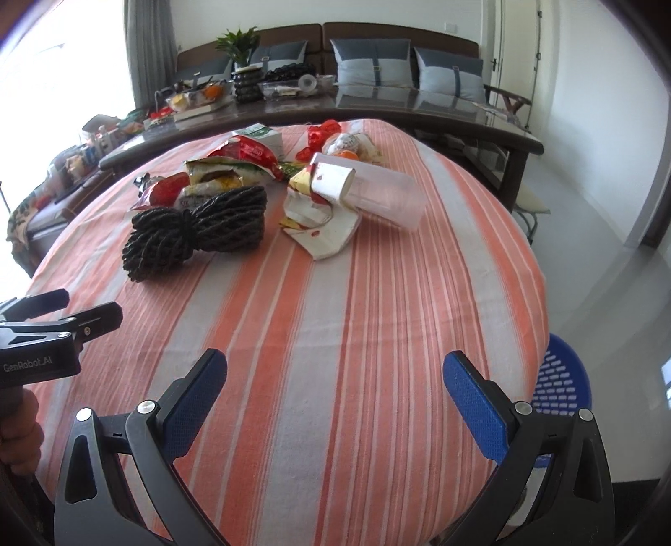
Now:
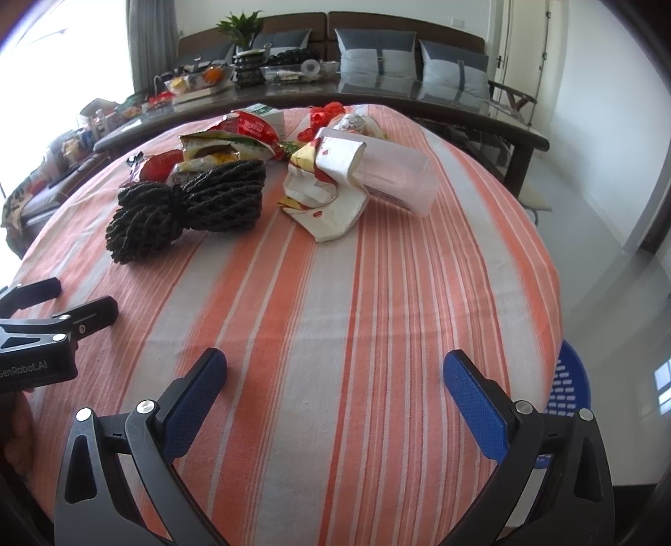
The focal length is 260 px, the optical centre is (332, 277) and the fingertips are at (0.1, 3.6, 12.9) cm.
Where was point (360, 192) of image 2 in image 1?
[352, 212]
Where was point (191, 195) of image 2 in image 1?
[200, 219]
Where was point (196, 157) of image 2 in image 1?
[202, 182]
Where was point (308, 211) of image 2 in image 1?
[307, 231]
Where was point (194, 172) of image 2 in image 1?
[201, 196]
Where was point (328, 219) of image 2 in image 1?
[325, 237]
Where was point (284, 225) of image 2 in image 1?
[284, 244]
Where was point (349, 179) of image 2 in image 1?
[341, 203]
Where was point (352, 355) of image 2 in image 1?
[345, 358]
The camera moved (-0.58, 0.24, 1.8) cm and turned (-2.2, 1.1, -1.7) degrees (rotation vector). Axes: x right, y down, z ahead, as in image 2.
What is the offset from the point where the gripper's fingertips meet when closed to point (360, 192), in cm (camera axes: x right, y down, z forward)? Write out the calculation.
In image 1: (352, 212)
Lens distortion: small
Without the rotation = (352, 212) rotated by (2.2, -1.1, 1.7) degrees = (349, 202)
Parallax in x = 349 - 360 = -11 px
Pixels from centre = 349 - 332 = 17 px
Depth = (focal length × move right - pixels from centre × move ahead) / parallax = (260 × (-0.58) - 17 × 1.8) / (-11) = (-150.8 - 30.6) / (-11) = -181.4 / (-11) = 16.5 cm
Right of the camera ≈ 1.8 cm
Down from the camera ≈ -5.7 cm
From the fingertips = (right, down, depth) - fingertips = (1.8, -5.7, 16.5) - (0.1, 3.6, 12.9) = (1.7, -9.3, 3.6) cm
If I closed now, would that point be between the fingertips? no
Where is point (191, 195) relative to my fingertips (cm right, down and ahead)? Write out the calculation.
In image 1: (200, 219)
Lens distortion: too large to triangulate
Depth ≈ 14.1 cm
Right of the camera ≈ -8.9 cm
Down from the camera ≈ -5.2 cm
From the fingertips = (right, down, depth) - fingertips = (-8.9, -5.2, 14.1) - (0.1, 3.6, 12.9) = (-9.0, -8.8, 1.2) cm
If I closed now, would that point be between the fingertips? no
